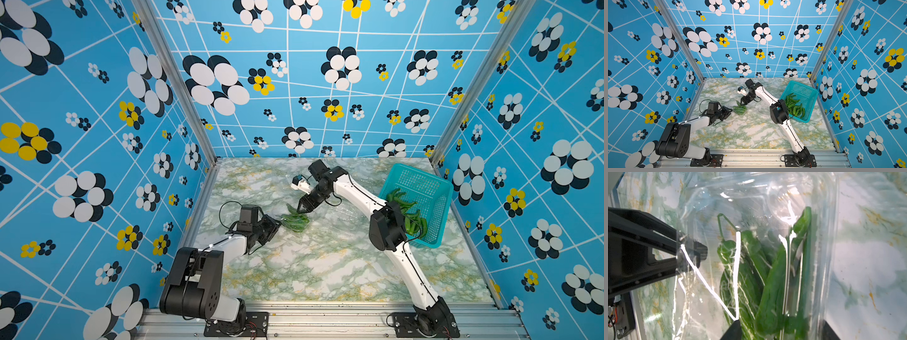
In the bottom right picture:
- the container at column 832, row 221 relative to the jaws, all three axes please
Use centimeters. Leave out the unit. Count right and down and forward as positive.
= (5.2, -5.0, 6.3)
